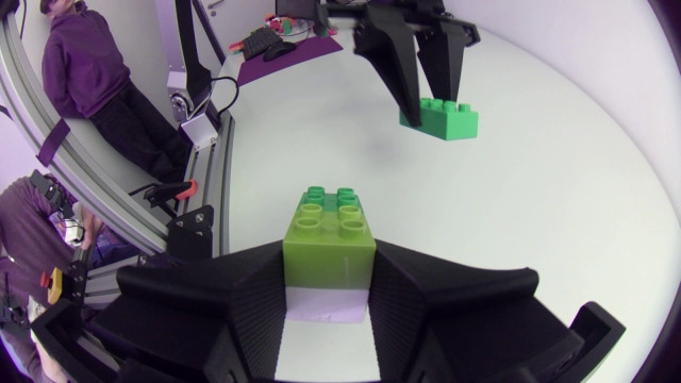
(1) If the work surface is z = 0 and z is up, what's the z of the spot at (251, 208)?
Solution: 0 centimeters
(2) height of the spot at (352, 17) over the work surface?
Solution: 21 centimeters
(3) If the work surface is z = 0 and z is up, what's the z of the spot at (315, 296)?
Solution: 17 centimeters
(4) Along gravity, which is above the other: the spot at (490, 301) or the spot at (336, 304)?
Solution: the spot at (490, 301)
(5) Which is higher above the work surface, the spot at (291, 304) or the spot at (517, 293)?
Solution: the spot at (517, 293)
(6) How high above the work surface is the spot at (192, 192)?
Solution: 4 centimeters
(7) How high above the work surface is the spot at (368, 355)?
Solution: 0 centimeters
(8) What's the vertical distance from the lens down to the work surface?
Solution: 25 centimeters
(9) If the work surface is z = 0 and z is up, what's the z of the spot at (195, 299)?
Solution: 22 centimeters
